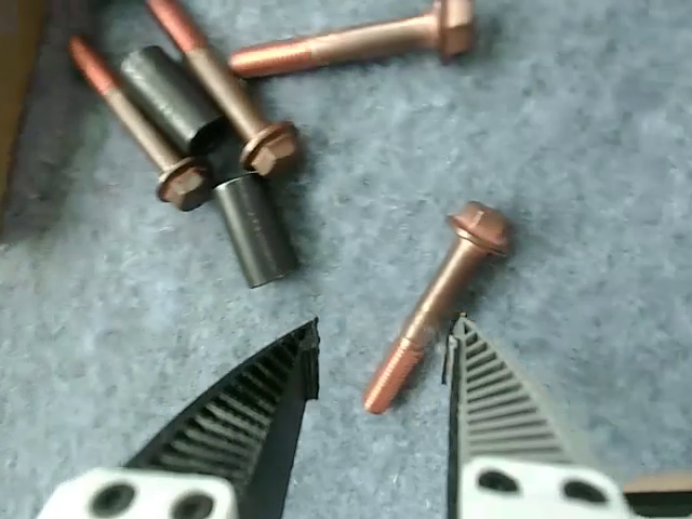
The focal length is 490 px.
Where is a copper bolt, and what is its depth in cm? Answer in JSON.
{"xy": [270, 151], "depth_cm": 14.6}
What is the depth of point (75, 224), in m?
0.18
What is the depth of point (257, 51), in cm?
15.3
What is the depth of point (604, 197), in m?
0.14
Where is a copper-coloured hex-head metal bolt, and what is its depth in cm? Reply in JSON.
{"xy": [443, 29], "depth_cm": 13.2}
